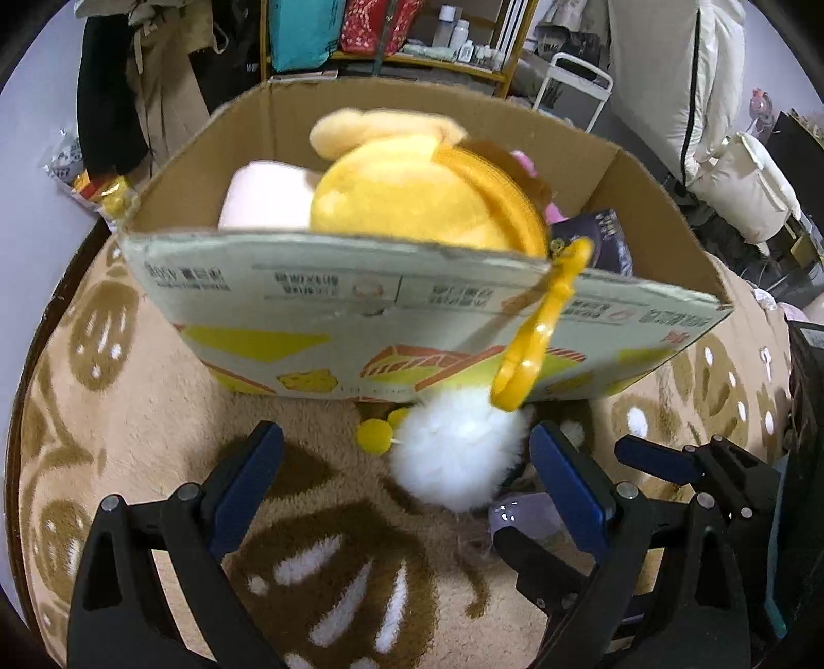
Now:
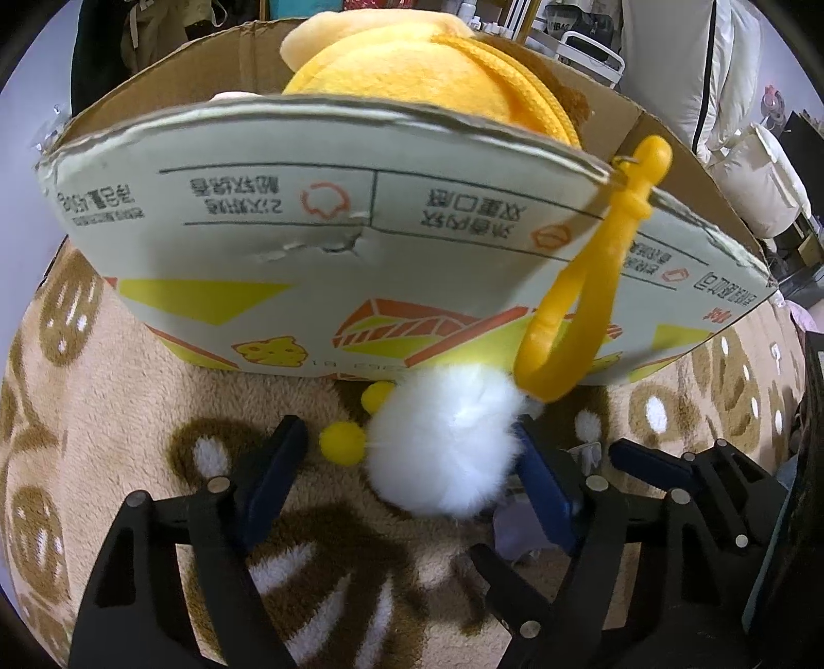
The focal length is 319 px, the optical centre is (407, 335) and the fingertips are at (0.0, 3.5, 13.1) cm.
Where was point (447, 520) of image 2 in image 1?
[451, 515]
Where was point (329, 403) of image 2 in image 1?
[353, 421]
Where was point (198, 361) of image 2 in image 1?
[241, 388]
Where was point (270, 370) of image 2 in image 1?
[303, 395]
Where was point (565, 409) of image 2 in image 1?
[551, 421]
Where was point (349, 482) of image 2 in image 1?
[370, 484]
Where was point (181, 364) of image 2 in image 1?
[223, 391]
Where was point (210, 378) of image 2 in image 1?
[249, 402]
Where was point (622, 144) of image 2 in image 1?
[600, 183]
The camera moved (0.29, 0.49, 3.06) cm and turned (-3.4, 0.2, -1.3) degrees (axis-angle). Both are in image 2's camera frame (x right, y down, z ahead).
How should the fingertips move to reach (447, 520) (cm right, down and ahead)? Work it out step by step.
Same point in image 1: (451, 515)
Lens distortion: large, but it mostly cancels out here
With the camera's turn undone = (451, 515) rotated by (3.4, -0.2, 1.3) degrees = (445, 492)
Parallax in y = 492 − 520 = -28 px
Pixels from centre = 492 − 335 = 157 px
Depth = (focal length × move down − pixels from centre × move ahead) / parallax = (319 × 0.49 − 157 × 3.06) / (-28) = (156.31 − 480.42) / (-28) = -324.11 / (-28) = 11.6 cm
Right of the camera ≈ 1.7 cm
Down from the camera ≈ 7.7 cm
From the fingertips = (right, down, depth) − fingertips = (1.7, 7.7, 11.6) − (0.0, 3.5, 13.1) = (1.7, 4.2, -1.5) cm
Is that point where the fingertips would close? no
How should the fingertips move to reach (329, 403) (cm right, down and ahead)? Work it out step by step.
Same point in image 1: (353, 421)
Lens distortion: small
With the camera's turn undone = (353, 421) rotated by (3.4, -0.2, 1.3) degrees = (351, 400)
Parallax in x = 351 − 329 = 22 px
Pixels from centre = 351 − 407 = -56 px
Depth = (focal length × move right − pixels from centre × move ahead) / parallax = (319 × 0.29 − (-56) × 3.06) / 22 = (92.51 − (-171.36)) / 22 = 263.87 / 22 = 12.0 cm
Right of the camera ≈ -3.0 cm
Down from the camera ≈ 2.7 cm
From the fingertips = (right, down, depth) − fingertips = (-3.0, 2.7, 12.0) − (0.0, 3.5, 13.1) = (-3.0, -0.8, -1.1) cm
Is that point where the fingertips would close? maybe
